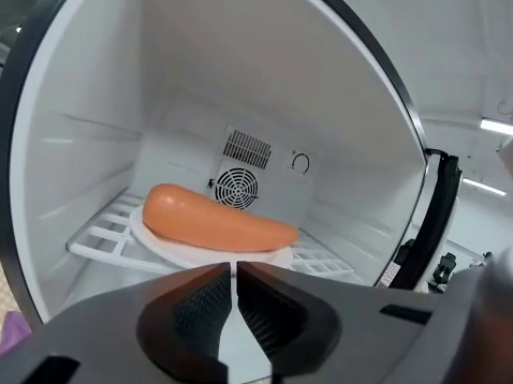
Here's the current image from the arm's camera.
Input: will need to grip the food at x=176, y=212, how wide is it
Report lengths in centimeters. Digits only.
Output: 3.8
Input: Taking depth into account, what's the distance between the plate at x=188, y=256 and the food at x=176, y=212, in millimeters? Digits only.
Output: 42
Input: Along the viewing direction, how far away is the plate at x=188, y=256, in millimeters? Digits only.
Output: 129
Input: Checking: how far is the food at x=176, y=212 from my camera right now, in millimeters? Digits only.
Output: 120
